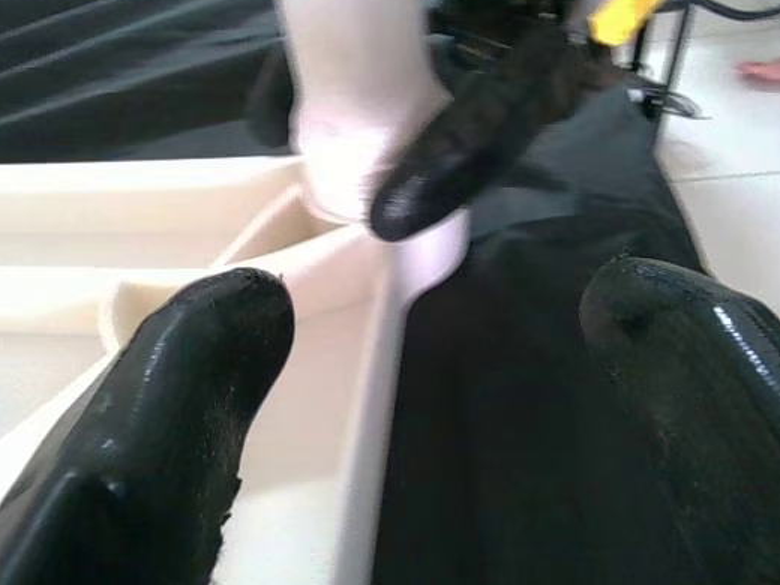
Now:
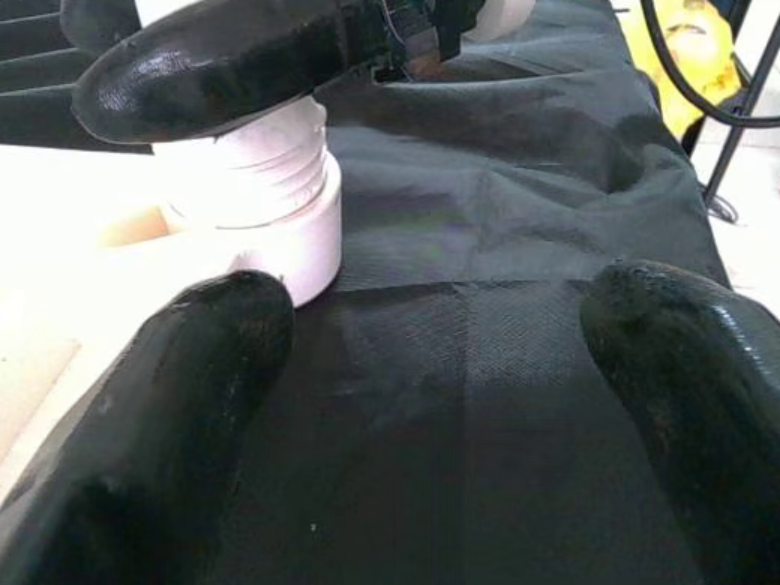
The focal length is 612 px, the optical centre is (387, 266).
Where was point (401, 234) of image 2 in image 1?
hidden
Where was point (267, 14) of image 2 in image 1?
moved
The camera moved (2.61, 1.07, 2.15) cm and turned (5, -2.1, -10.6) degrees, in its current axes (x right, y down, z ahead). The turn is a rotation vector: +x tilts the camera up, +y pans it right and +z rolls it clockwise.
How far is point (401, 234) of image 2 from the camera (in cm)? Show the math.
In image 1: hidden, so can't triangulate
Depth ≈ 22.7 cm
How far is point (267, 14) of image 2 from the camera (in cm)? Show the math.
In image 1: it moved, so can't triangulate
Depth ≈ 11.6 cm
